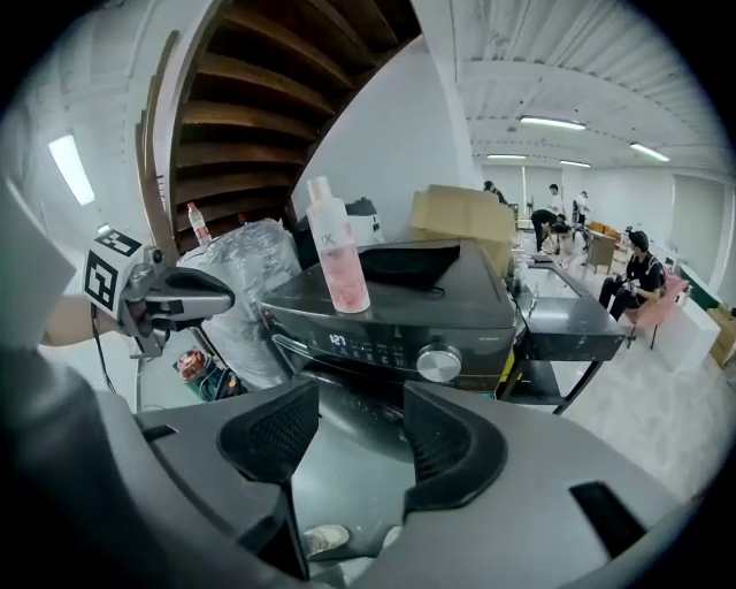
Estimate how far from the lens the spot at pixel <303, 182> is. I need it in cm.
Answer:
around 152.8 centimeters
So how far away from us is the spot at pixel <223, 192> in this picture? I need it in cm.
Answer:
around 99.5 centimeters
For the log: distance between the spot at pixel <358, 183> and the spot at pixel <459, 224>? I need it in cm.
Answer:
around 102.7 centimeters
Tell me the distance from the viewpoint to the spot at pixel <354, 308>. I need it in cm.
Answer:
around 28.3 centimeters
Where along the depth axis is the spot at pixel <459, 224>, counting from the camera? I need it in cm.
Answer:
around 78.9 centimeters
